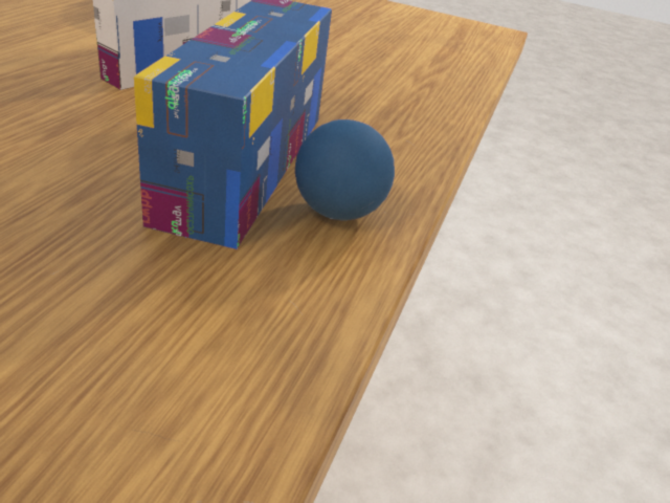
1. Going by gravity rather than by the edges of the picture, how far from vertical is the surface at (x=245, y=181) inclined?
~0°
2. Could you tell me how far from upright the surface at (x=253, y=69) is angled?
~90°
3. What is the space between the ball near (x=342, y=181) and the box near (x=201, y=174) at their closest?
~0.016 m
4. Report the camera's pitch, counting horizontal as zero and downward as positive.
~35°
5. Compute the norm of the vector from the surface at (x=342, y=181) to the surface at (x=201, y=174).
~0.085 m
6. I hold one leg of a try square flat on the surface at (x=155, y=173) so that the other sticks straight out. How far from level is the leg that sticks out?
~0°
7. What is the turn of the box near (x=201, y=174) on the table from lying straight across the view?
~78°
